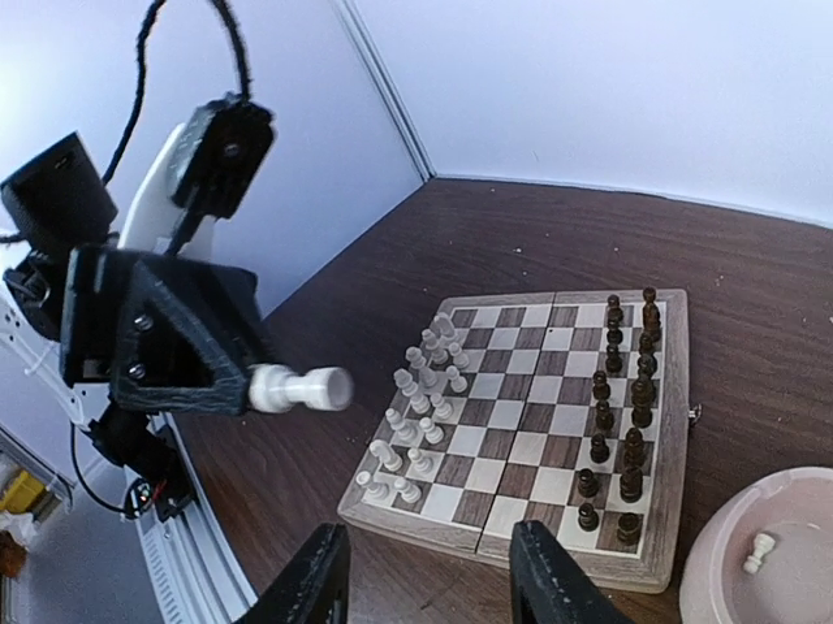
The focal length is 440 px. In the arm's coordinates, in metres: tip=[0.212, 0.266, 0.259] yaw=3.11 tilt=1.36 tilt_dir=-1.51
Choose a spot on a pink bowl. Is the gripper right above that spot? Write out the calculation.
Pink bowl: at (719, 594)
Going straight down, the gripper lands: below the image
Offset right in the image: about 0.095 m
Offset up in the image: about 0.002 m
Image right, in the arm's axes = (cos(yaw), sin(yaw)) = (cos(3.11), sin(3.11)) = (-1.000, 0.032)
Image up, in the arm's axes = (-sin(yaw), cos(yaw)) = (-0.032, -1.000)
Move = offset right * image right + offset up * image up = 0.095 * (-1.000, 0.032) + 0.002 * (-0.032, -1.000) = (-0.095, 0.001) m
Target = tip + move = (0.212, 0.266) + (-0.095, 0.001) = (0.117, 0.267) m
Distance to move = sqrt((-0.095)^2 + 0.001^2) = 0.095 m
Lined up (within 0.02 m)? 0.095 >= 0.02, so no
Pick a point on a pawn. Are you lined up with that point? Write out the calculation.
Pawn: at (588, 516)
Going straight down, the gripper lands: below the image
Offset right in the image: about 0.027 m
Offset up in the image: about 0.084 m
Image right, in the arm's axes = (cos(yaw), sin(yaw)) = (cos(3.11), sin(3.11)) = (-1.000, 0.032)
Image up, in the arm's axes = (-sin(yaw), cos(yaw)) = (-0.032, -1.000)
Move = offset right * image right + offset up * image up = 0.027 * (-1.000, 0.032) + 0.084 * (-0.032, -1.000) = (-0.030, -0.083) m
Target = tip + move = (0.212, 0.266) + (-0.030, -0.083) = (0.182, 0.183) m
Distance to move = sqrt((-0.030)^2 + (-0.083)^2) = 0.088 m
Lined up (within 0.02 m)? 0.088 >= 0.02, so no
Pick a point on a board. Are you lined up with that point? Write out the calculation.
Board: at (510, 455)
Going straight down, the gripper lands: below the image
Offset right in the image: about -0.023 m
Offset up in the image: about 0.164 m
Image right, in the arm's axes = (cos(yaw), sin(yaw)) = (cos(3.11), sin(3.11)) = (-1.000, 0.032)
Image up, in the arm's axes = (-sin(yaw), cos(yaw)) = (-0.032, -1.000)
Move = offset right * image right + offset up * image up = -0.023 * (-1.000, 0.032) + 0.164 * (-0.032, -1.000) = (0.018, -0.165) m
Target = tip + move = (0.212, 0.266) + (0.018, -0.165) = (0.230, 0.101) m
Distance to move = sqrt(0.018^2 + (-0.165)^2) = 0.166 m
Lined up (within 0.02 m)? 0.166 >= 0.02, so no
